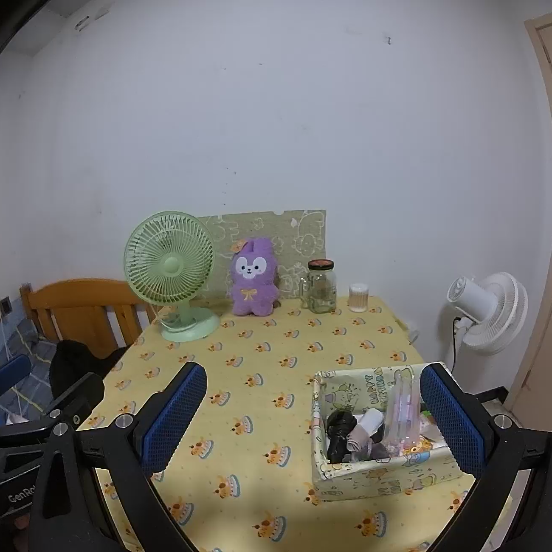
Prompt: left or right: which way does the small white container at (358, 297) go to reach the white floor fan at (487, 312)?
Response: Right.

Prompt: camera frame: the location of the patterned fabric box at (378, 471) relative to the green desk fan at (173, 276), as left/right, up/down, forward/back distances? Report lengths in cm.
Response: 36.4 cm right; 21.1 cm down; 29.4 cm back.

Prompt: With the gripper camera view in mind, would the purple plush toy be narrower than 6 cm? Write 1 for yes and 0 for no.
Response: 0

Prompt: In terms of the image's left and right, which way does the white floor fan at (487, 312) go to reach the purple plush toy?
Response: Left.

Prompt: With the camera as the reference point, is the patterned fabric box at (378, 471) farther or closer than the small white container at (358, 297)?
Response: Closer.

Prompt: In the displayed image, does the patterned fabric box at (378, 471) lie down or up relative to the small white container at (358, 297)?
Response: Down.

